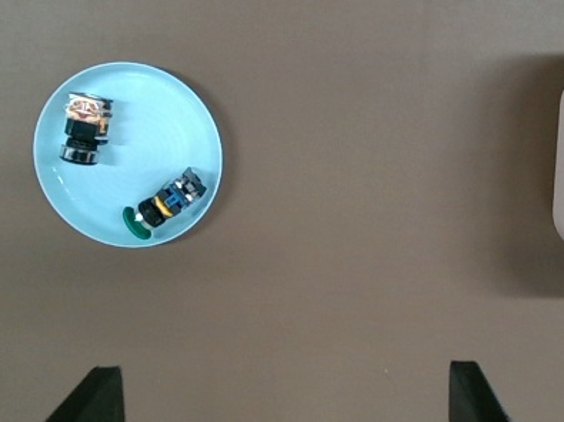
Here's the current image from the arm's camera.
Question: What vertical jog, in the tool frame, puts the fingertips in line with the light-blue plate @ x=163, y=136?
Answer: Up by 59 millimeters.

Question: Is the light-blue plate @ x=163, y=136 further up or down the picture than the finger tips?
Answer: Up.

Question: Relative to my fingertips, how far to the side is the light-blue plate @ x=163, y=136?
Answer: Left by 152 millimeters.

